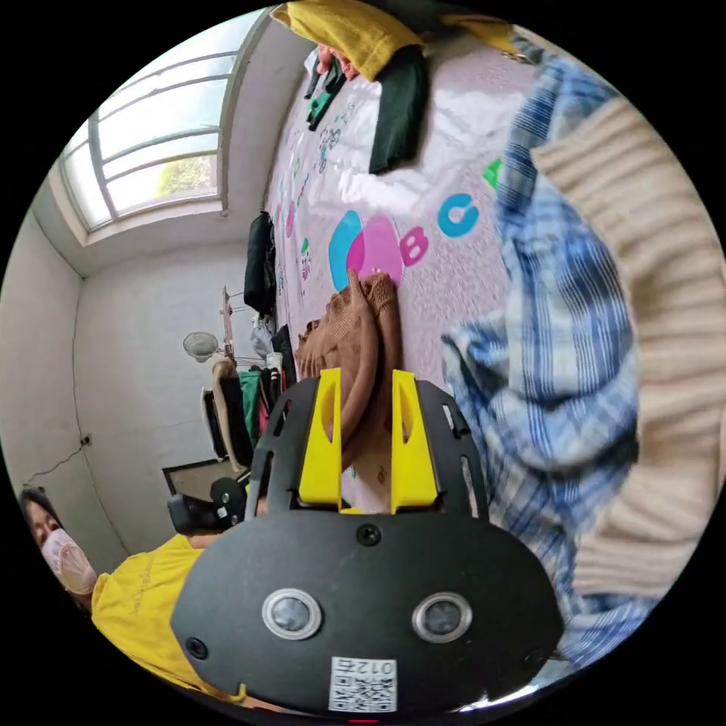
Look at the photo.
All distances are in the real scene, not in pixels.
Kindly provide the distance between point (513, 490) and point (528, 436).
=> Best guess: 2.5 inches.
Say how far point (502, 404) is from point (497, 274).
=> 3.6 inches or so.
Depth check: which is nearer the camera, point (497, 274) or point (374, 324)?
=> That would be point (497, 274).
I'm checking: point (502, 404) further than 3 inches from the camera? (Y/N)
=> Y
